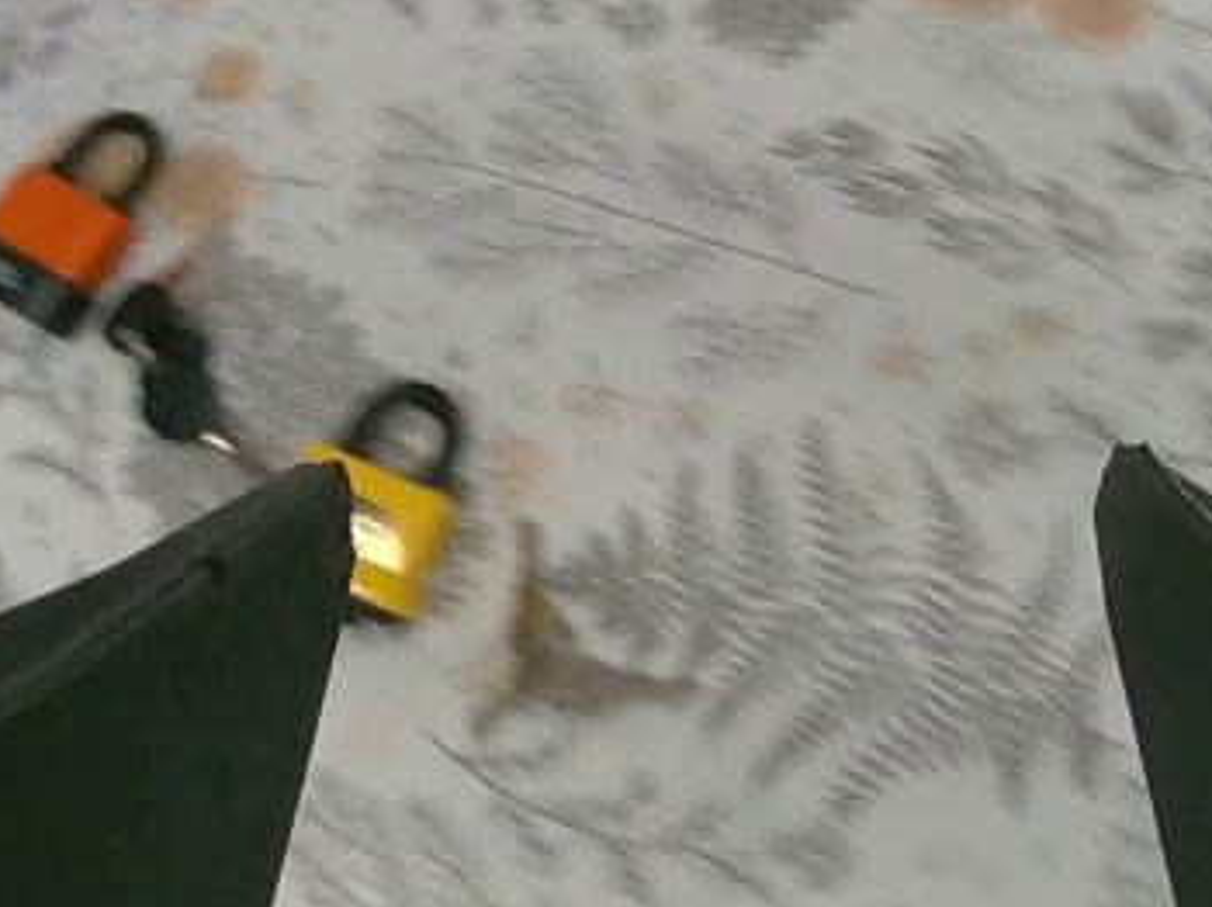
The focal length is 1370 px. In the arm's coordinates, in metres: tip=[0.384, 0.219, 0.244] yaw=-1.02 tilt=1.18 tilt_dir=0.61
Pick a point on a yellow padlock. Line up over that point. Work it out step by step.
Yellow padlock: at (403, 510)
Spot straight below the gripper: (855, 638)
Error right in the picture: about -0.119 m
Error up in the picture: about 0.031 m
Picture right, in the arm's axes = (cos(yaw), sin(yaw)) = (cos(-1.02), sin(-1.02)) = (0.523, -0.852)
Picture up, in the arm's axes = (-sin(yaw), cos(yaw)) = (0.852, 0.523)
Move = error right * picture right + error up * picture up = -0.119 * (0.523, -0.852) + 0.031 * (0.852, 0.523) = (-0.036, 0.118) m
New position = tip + move = (0.384, 0.219) + (-0.036, 0.118) = (0.348, 0.337) m
Length of the move = sqrt((-0.036)^2 + 0.118^2) = 0.123 m
Lined up already (within 0.02 m)? 0.123 >= 0.02, so no
